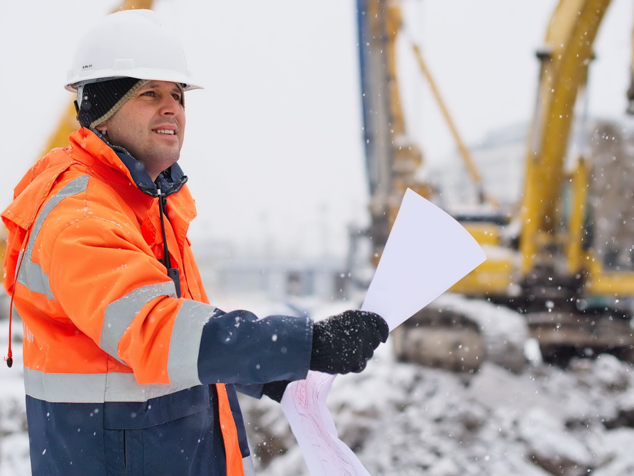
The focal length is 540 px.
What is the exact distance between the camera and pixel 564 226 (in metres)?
6.20

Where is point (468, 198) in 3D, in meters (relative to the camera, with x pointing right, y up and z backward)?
(5.73, 1.48, -20.31)

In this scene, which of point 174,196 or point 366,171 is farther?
point 366,171

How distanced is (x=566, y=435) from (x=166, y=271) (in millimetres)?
4071

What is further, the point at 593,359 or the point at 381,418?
the point at 593,359

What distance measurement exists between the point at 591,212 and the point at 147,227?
572 cm

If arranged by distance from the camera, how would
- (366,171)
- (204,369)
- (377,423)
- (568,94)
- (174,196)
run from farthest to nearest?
1. (366,171)
2. (568,94)
3. (377,423)
4. (174,196)
5. (204,369)

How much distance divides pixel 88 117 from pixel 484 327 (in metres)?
5.49

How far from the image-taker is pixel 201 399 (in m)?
1.35

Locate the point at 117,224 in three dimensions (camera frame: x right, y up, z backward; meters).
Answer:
(-0.41, 0.03, -1.12)

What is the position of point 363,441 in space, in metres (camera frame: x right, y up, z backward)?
(0.37, -1.62, -4.29)

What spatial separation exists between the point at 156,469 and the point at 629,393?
17.4 ft

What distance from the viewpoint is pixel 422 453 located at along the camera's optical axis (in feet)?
13.4

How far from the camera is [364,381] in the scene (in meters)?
5.64

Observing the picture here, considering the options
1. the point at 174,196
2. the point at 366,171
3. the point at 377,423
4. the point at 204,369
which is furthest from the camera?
the point at 366,171

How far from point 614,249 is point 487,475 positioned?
3216 millimetres

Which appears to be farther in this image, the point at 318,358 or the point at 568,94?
the point at 568,94

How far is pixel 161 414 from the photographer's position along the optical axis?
1227 millimetres

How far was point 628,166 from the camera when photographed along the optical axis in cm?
531

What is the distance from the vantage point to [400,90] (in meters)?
7.47

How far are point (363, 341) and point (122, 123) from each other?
0.81 metres

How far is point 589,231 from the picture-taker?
5998 millimetres

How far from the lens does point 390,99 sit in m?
6.91
